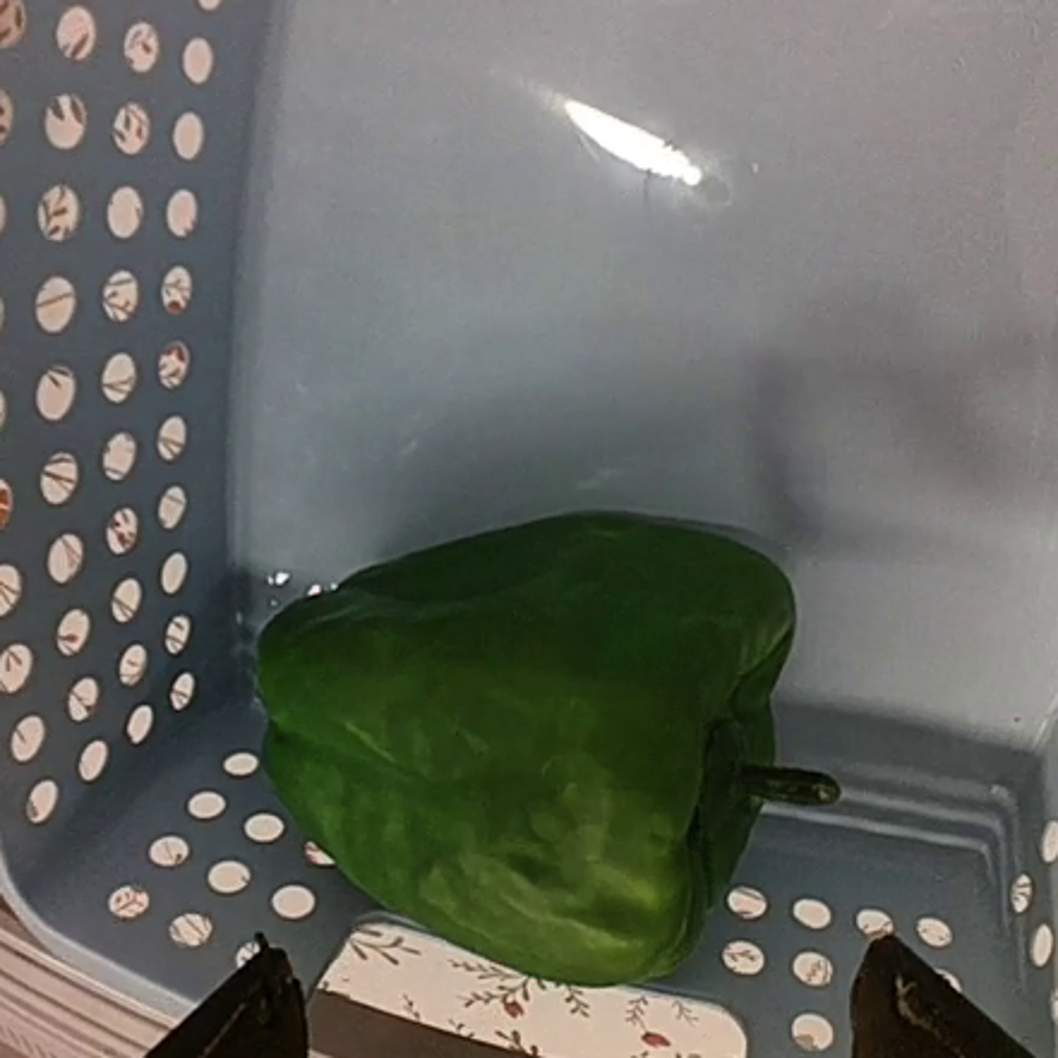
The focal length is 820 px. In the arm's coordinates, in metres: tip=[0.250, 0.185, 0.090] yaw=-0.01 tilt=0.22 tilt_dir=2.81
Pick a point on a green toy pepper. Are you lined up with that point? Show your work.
Green toy pepper: at (543, 730)
Going straight down, the gripper lands at: (600, 896)
Offset right in the picture ≈ -0.009 m
Offset up in the picture ≈ 0.021 m
Picture right, in the arm's axes = (cos(yaw), sin(yaw)) = (cos(-0.01), sin(-0.01)) = (1.000, -0.010)
Picture up, in the arm's axes = (-sin(yaw), cos(yaw)) = (0.010, 1.000)
Move = offset right × picture right + offset up × picture up = -0.009 × (1.000, -0.010) + 0.021 × (0.010, 1.000) = (-0.009, 0.021) m
New position = tip + move = (0.250, 0.185) + (-0.009, 0.021) = (0.241, 0.206) m
Length of the move = √((-0.009)² + 0.021²) = 0.023 m
Lined up (within 0.02 m)? 0.023 ≥ 0.02, so no
